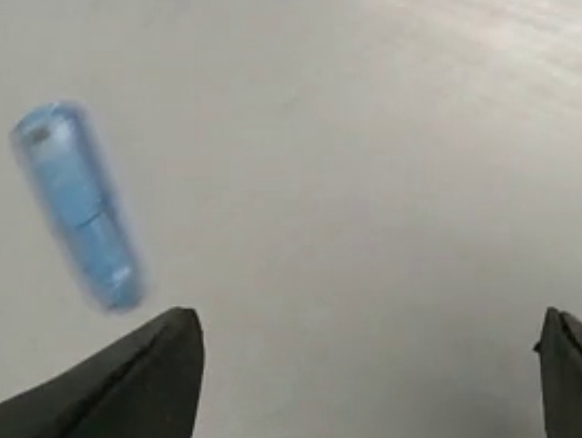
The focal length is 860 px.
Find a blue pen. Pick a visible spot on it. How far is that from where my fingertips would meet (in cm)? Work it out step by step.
Where the fingertips would meet: at (369, 334), depth ≈ 14.9 cm
Blue pen: at (51, 139), depth ≈ 33.6 cm
Forward = object depth − fingertip depth = 33.6 − 14.9 = 18.7 cm
Right of the fingertips ≈ -13.3 cm
Down from the fingertips ≈ -5.6 cm
Distance = √(forward² + right² + down²) = √(18.7² + (-13.3)² + (-5.6)²) = 23.6 cm
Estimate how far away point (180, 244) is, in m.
0.344
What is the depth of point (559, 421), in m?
0.137
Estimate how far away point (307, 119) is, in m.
0.330
